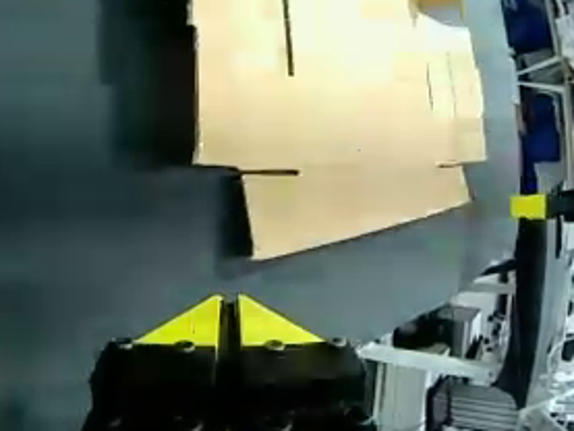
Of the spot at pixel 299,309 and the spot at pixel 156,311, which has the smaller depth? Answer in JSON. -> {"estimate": "spot at pixel 156,311"}
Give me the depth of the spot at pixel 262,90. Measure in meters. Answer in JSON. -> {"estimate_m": 0.190}
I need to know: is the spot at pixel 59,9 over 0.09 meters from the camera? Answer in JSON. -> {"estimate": true}
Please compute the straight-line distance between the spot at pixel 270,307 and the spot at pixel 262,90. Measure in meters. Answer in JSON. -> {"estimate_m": 0.101}
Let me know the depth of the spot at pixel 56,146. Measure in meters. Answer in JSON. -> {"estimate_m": 0.123}
